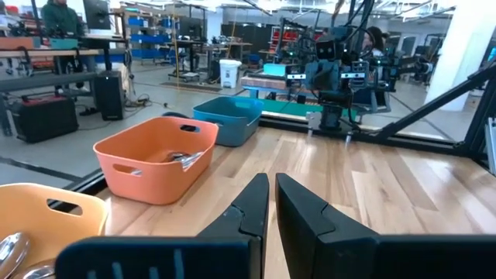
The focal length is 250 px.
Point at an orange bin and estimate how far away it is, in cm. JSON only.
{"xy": [147, 179], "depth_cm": 35.2}
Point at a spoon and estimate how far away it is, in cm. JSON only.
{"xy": [14, 245], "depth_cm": 25.0}
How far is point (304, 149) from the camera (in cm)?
62.9
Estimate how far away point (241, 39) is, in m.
4.878
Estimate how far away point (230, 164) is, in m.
0.523
